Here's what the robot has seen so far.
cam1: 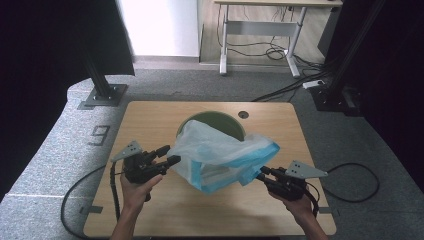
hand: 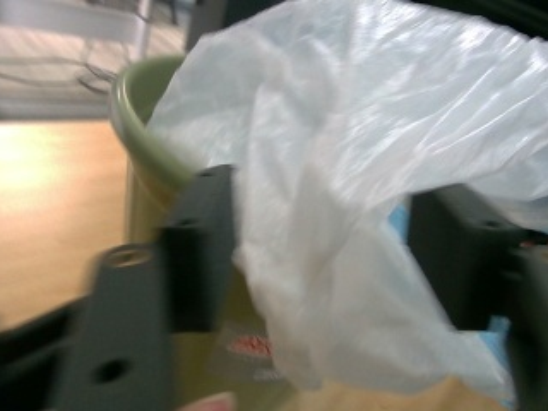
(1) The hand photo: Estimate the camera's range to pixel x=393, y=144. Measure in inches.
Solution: 4.8 in
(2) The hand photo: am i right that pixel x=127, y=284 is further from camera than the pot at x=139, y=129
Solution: no
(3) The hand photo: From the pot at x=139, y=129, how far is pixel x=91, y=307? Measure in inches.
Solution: 4.4 in
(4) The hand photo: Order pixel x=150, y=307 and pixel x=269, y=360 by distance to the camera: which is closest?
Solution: pixel x=150, y=307
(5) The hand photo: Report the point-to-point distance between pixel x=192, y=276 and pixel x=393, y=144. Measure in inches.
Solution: 3.1 in
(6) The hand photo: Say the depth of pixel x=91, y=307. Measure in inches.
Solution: 2.5 in
